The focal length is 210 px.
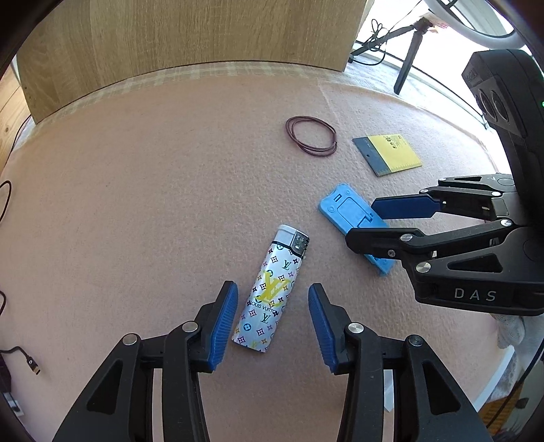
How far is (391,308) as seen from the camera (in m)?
0.154

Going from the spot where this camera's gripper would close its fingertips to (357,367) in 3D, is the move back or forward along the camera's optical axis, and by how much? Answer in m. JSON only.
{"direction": "back", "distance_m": 0.075}

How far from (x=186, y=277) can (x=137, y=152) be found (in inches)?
5.12

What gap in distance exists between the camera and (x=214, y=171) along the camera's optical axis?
16.6 cm

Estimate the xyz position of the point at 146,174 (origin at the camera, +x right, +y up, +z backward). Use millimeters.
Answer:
(-111, 49, -155)

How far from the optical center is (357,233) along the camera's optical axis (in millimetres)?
145

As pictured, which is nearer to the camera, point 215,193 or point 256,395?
point 256,395

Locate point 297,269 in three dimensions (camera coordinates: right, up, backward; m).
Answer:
(0.017, -0.028, -0.146)

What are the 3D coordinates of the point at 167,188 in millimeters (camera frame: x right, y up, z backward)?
(-87, 34, -155)

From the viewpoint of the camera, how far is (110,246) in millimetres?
131

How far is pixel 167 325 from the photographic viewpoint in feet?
0.402

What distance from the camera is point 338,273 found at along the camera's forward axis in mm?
156

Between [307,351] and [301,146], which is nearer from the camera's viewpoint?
[307,351]

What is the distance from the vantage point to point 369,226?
16.5 centimetres

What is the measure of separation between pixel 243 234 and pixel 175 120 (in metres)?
0.145

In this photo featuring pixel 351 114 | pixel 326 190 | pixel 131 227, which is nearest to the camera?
pixel 131 227

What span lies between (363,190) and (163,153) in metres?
0.192

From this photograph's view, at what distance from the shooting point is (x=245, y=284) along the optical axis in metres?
0.142

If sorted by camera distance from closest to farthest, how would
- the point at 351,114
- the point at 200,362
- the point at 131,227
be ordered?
the point at 200,362, the point at 131,227, the point at 351,114

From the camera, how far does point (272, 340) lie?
0.434 feet

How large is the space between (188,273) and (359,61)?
516 millimetres

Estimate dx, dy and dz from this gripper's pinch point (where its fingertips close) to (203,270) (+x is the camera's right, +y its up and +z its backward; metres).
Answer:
(-0.049, 0.007, -0.009)

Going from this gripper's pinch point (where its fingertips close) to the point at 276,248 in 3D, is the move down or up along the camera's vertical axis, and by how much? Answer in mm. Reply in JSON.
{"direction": "up", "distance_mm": 23}

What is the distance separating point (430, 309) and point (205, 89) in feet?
1.157

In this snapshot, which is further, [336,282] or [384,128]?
[384,128]

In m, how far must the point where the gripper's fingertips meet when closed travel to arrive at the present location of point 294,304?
0.027

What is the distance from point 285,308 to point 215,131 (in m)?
0.168
